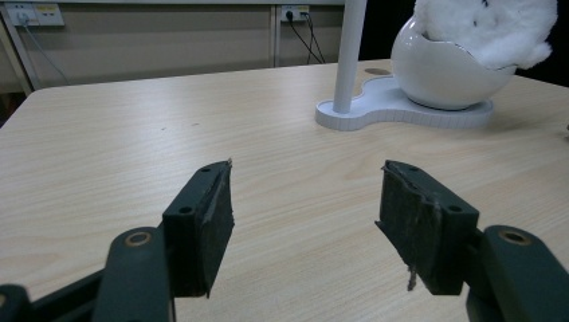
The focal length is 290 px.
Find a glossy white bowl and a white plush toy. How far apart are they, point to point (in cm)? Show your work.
Glossy white bowl: at (444, 82), depth ≈ 31.4 cm
White plush toy: at (501, 28), depth ≈ 31.3 cm
Offset across the image ≈ 8.4 cm
Depth offset = 31.4 - 31.3 = 0.1 cm
Straight-line distance = √(offset across the image² + depth offset²) = √(8.4² + 0.1²) = 8.4 cm
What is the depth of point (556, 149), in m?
0.302
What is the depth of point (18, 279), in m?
0.150
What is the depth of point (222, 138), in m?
0.293
